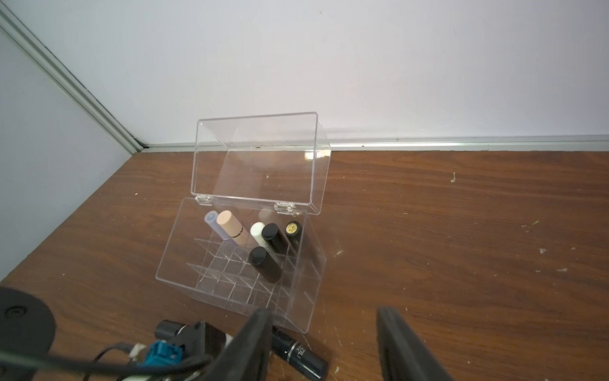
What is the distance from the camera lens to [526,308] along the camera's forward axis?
0.217 m

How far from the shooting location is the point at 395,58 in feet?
1.038

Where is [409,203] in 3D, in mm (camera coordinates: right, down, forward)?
(160, 18, 331)

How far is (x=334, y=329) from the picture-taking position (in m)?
0.251

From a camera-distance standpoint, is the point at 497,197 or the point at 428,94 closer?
the point at 497,197

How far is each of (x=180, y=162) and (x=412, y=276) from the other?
0.578 meters

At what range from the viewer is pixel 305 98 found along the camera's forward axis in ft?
1.353

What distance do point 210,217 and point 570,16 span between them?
46.8 centimetres

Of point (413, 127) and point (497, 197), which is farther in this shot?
point (413, 127)

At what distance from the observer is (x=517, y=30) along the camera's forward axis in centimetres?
25.0

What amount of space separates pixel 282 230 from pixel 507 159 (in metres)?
0.360

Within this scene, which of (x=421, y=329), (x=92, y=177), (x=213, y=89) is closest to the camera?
(x=421, y=329)

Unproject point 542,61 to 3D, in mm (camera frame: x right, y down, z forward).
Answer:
(293, -148, 261)

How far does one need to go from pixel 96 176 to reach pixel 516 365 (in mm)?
891

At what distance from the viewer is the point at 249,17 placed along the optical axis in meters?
0.340

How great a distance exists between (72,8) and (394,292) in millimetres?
696

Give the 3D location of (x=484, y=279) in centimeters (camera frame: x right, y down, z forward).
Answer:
(20.2, 9.3, 24.3)

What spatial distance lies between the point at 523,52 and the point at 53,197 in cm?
93.4

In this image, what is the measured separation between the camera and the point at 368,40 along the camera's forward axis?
311 mm

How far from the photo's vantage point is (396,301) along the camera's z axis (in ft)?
0.827

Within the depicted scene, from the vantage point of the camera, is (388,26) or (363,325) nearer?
(363,325)

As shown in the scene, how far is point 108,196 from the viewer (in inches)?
22.42

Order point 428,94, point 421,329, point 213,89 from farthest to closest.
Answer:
point 213,89, point 428,94, point 421,329
